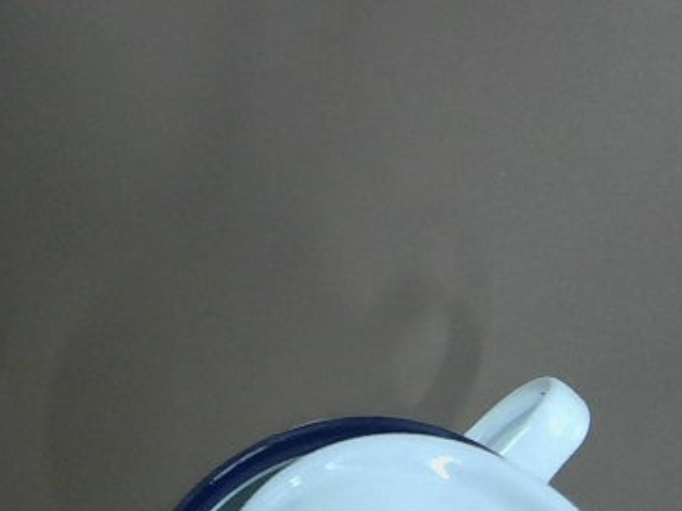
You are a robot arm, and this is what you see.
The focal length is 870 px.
Farther one, point column 17, row 384 or point column 339, row 457? point column 17, row 384
How much distance separates the camera from point column 468, row 2? Round it. 31 cm
At what distance from the camera does point column 47, row 96 appear? Round it. 30 cm
Tell me the distance from the viewpoint to point column 568, row 8. Round it. 31 cm
Would you say point column 468, row 297 lies more than 60 cm from where the camera is? no
Checking: how far is point column 149, row 175 from my camera right now? Round it. 30 cm
